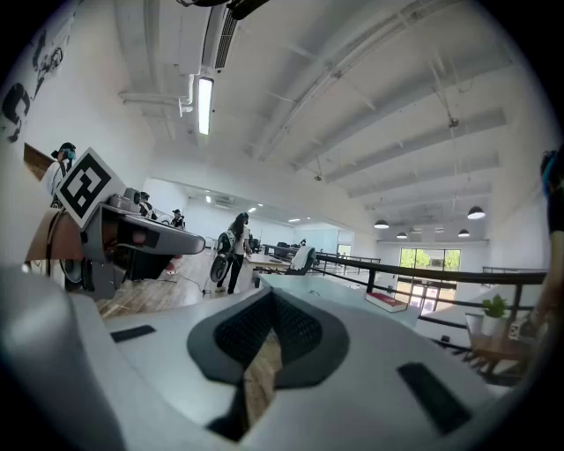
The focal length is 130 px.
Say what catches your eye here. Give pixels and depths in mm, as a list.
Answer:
- table (347, 296): 929 mm

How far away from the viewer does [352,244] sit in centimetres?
544.5

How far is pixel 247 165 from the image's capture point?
3.721 meters

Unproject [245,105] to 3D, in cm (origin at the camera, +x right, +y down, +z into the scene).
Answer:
(-60.7, -241.4, 213.3)

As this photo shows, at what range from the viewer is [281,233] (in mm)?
6082

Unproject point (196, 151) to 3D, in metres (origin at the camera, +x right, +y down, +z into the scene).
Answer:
(-2.199, -2.023, 3.150)

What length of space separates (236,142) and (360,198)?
5.510 meters

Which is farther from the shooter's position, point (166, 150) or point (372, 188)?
point (372, 188)

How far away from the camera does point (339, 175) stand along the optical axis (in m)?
4.336

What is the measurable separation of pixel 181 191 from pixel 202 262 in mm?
3665

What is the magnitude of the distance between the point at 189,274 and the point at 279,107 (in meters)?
4.147

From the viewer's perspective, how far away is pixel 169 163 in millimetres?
2846

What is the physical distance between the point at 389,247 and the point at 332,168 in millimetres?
4834

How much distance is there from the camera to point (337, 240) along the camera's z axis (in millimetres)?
5715

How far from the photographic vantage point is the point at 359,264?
1.344 m

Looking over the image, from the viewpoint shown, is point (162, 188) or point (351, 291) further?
point (162, 188)

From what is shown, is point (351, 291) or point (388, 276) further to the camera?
point (388, 276)

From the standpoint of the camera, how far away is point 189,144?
306.2 cm
